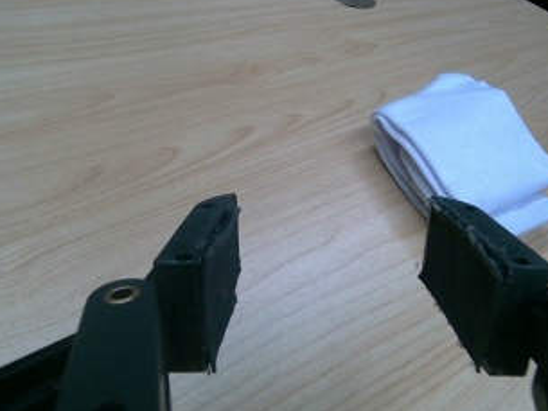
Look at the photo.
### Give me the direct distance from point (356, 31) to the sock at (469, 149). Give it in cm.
20.5 centimeters.

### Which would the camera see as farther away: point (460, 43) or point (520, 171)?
Point (460, 43).

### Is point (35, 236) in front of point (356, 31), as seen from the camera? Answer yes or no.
Yes.

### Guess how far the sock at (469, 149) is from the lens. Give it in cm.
20.9 centimeters.

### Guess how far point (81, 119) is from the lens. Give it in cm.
23.8 centimeters.

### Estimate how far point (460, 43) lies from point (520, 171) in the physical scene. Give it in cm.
22.4 centimeters.

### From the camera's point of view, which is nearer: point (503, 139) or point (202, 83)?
Point (503, 139).

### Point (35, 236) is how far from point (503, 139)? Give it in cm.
25.1 centimeters.

